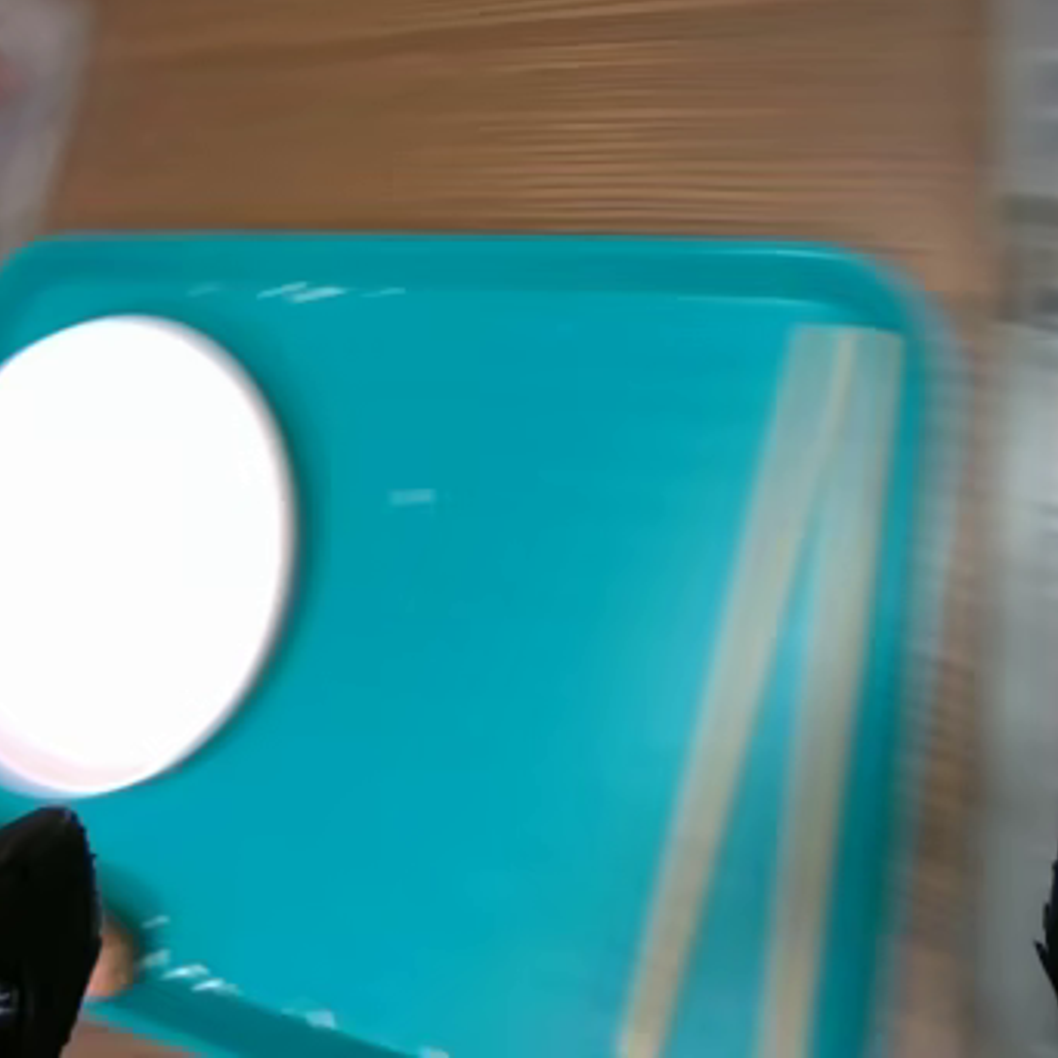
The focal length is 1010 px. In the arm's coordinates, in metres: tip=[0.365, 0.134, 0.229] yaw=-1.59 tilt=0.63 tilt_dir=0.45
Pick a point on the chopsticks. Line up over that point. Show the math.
Chopsticks: pixel (762, 672)
Where the gripper would land: (806, 696)
Offset right in the picture ~ -0.013 m
Offset up in the picture ~ 0.008 m
Picture right, in the arm's axes = (cos(yaw), sin(yaw)) = (cos(-1.59), sin(-1.59)) = (-0.019, -1.000)
Picture up, in the arm's axes = (-sin(yaw), cos(yaw)) = (1.000, -0.019)
Move = offset right * picture right + offset up * picture up = -0.013 * (-0.019, -1.000) + 0.008 * (1.000, -0.019) = (0.008, 0.013) m
Goal = tip + move = (0.365, 0.134) + (0.008, 0.013) = (0.373, 0.147) m
Length of the move = sqrt(0.008**2 + 0.013**2) = 0.015 m
Lined up before the move (within 0.02 m)? 0.015 < 0.02, so yes
